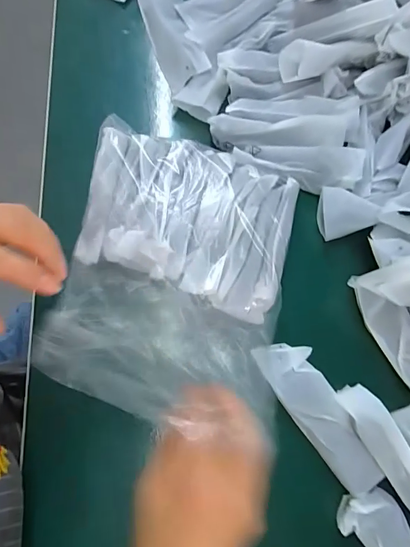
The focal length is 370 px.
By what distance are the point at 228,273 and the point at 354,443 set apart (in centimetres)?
19.3

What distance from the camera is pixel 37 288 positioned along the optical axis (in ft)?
0.769

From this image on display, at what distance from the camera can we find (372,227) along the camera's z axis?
38.6cm

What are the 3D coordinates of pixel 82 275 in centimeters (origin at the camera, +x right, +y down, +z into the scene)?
(-12.3, 0.2, 37.3)

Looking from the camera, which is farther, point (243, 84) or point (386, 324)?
point (243, 84)

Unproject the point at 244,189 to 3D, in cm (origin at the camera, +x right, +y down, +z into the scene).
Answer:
(4.0, -8.6, 37.8)

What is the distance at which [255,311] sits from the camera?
368 mm

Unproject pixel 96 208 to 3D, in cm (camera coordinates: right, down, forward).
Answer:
(-10.8, -6.5, 37.0)

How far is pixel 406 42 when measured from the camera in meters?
0.383

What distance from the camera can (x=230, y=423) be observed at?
25.0 cm

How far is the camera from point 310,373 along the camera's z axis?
361mm

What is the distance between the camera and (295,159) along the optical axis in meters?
0.405

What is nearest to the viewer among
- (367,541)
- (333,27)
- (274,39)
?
(367,541)

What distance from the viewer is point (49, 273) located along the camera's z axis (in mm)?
240

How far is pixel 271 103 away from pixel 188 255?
0.675ft

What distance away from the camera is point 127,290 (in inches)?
14.90

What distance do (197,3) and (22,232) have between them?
0.391 m

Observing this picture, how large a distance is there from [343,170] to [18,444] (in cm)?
43.7

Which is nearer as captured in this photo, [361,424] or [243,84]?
[361,424]

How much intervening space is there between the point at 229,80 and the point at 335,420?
0.383 m

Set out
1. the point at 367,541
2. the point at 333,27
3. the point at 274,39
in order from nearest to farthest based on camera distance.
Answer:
the point at 367,541 → the point at 333,27 → the point at 274,39

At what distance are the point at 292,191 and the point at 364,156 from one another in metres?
0.087

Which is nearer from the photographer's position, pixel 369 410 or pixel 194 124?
pixel 369 410
